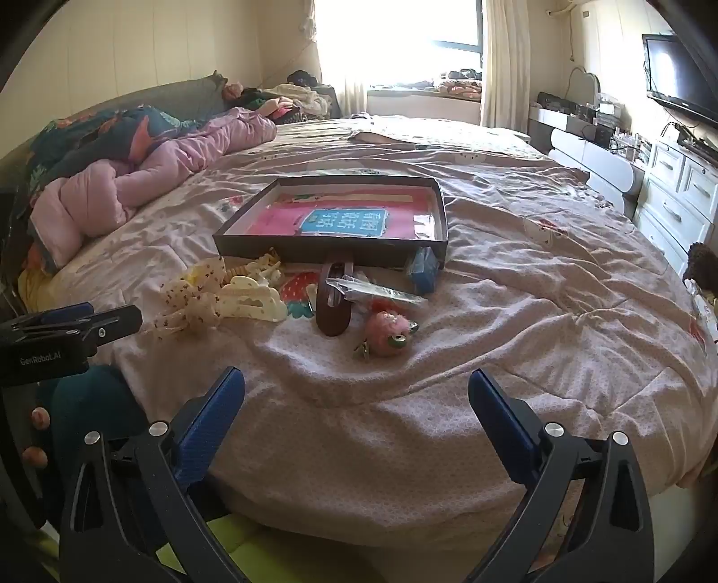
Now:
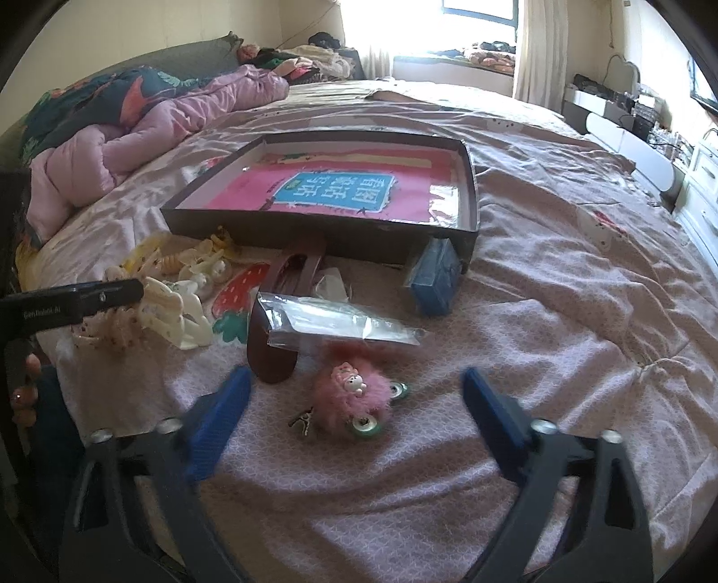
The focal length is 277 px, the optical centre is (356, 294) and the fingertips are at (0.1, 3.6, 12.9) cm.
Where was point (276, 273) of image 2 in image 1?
[327, 273]
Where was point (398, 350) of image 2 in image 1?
[409, 306]
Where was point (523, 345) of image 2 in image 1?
[483, 303]
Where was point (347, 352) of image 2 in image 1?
[383, 306]
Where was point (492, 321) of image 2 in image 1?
[462, 292]
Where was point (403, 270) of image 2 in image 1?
[403, 270]
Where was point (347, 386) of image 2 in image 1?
[388, 319]
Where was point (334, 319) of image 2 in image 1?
[373, 290]
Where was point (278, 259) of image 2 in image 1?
[324, 266]
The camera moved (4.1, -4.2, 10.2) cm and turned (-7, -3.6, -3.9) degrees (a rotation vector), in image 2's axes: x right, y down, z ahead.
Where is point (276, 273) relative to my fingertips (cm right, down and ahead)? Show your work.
Match in image 1: (327, 273)
Lens distortion: small
With the camera's turn undone = (327, 273) rotated by (7, 3.6, 3.9) degrees = (347, 237)
Shift in x = 347 - 276 = 71 px
Pixels from centre = 347 - 356 = -9 px
Depth = (focal length * move right - pixels from centre * move ahead) / shift = (277 * 4.1 - (-9) * 10.2) / 71 = (1135.7 - (-91.8)) / 71 = 1227.5 / 71 = 17.3 cm
Right of the camera = (x - centre x) * depth / focal length = (276 - 356) * 17.3 / 277 = -5.0 cm
Down from the camera = (y - centre y) * depth / focal length = (273 - 294) * 17.3 / 277 = -1.3 cm
Offset = (right, down, depth) - fingertips = (-5.0, -1.3, 17.3) - (0.1, 3.6, 12.9) = (-5.1, -4.9, 4.4) cm
Between the fingers? no
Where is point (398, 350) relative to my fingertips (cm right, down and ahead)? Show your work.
Match in image 1: (409, 306)
Lens distortion: small
With the camera's turn undone = (409, 306) rotated by (7, 3.6, 3.9) degrees = (428, 276)
Shift in y = 276 - 350 = -74 px
Pixels from centre = 276 - 294 = -18 px
Depth = (focal length * move down - pixels from centre * move ahead) / shift = (277 * (-4.2) - (-18) * 10.2) / (-74) = (-1163.4 - (-183.6)) / (-74) = -979.8 / (-74) = 13.2 cm
Right of the camera = (x - centre x) * depth / focal length = (398 - 356) * 13.2 / 277 = 2.0 cm
Down from the camera = (y - centre y) * depth / focal length = (350 - 294) * 13.2 / 277 = 2.7 cm
Offset = (right, down, depth) - fingertips = (2.0, 2.7, 13.2) - (0.1, 3.6, 12.9) = (1.9, -0.9, 0.3) cm
Between the fingers? yes
